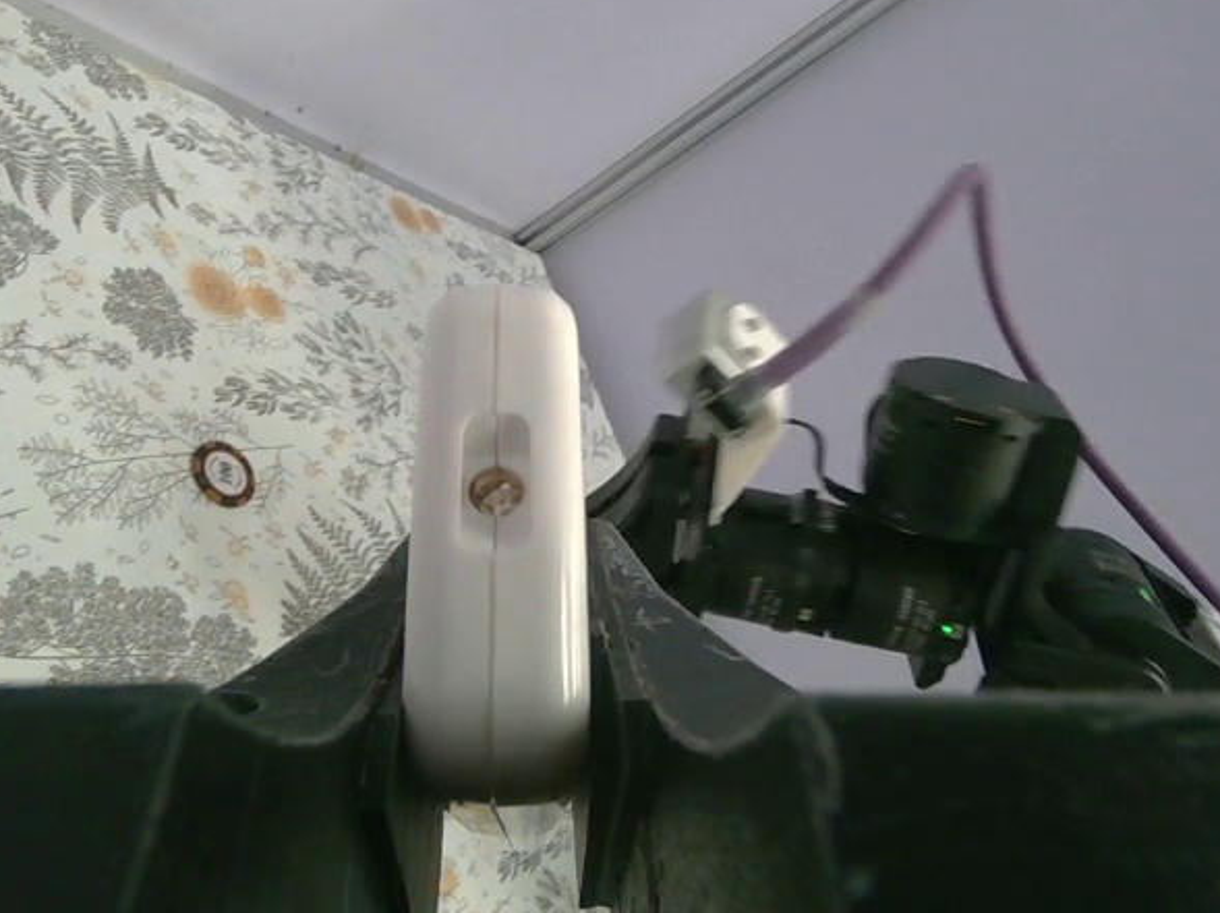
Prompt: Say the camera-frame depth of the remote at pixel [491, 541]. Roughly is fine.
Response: 9 centimeters

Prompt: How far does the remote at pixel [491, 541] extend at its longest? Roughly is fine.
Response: 5 centimeters

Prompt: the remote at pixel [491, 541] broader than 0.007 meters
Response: Yes

